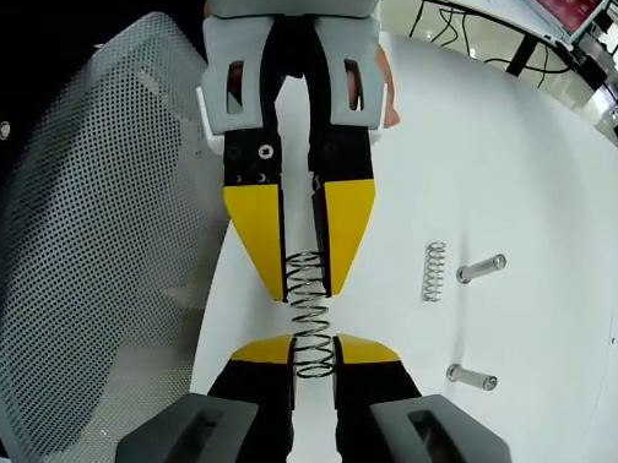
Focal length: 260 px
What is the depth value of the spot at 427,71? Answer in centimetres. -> 30.7 centimetres
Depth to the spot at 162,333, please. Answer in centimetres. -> 20.6 centimetres
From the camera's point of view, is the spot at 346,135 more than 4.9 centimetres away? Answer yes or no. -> yes
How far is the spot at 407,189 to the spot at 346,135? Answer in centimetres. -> 16.3 centimetres
